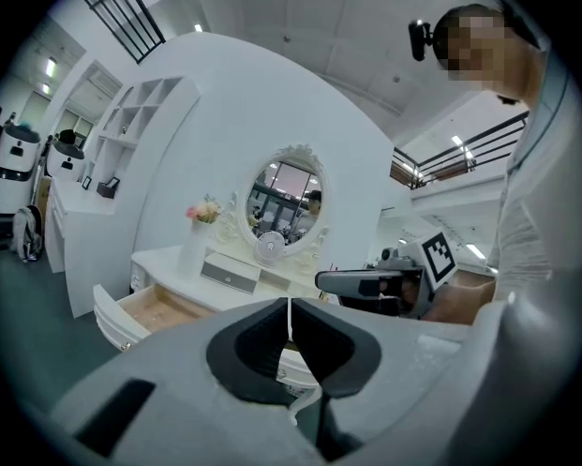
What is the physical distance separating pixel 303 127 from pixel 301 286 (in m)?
0.994

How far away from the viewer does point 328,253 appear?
857 millimetres

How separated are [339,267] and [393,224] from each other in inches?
161.06

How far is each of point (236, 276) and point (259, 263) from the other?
187 mm

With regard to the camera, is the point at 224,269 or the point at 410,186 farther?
the point at 410,186

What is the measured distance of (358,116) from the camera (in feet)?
2.820

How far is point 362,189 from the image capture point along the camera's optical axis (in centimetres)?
87.4

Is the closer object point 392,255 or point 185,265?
point 392,255

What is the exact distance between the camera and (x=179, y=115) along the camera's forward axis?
2.380ft

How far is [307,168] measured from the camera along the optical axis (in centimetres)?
84.2

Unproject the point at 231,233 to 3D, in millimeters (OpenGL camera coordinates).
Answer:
(-354, -7, -797)

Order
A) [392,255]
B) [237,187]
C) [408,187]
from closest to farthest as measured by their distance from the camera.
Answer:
[392,255], [237,187], [408,187]

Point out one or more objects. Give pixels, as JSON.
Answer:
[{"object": "open drawer", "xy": [138, 311]}]

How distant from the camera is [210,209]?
442 mm

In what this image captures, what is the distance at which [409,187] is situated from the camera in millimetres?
2647

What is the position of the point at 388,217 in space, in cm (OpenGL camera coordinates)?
(265.4, 39.4, -341.4)

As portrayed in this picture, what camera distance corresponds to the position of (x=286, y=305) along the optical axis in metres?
0.103

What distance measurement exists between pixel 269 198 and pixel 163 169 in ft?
2.874
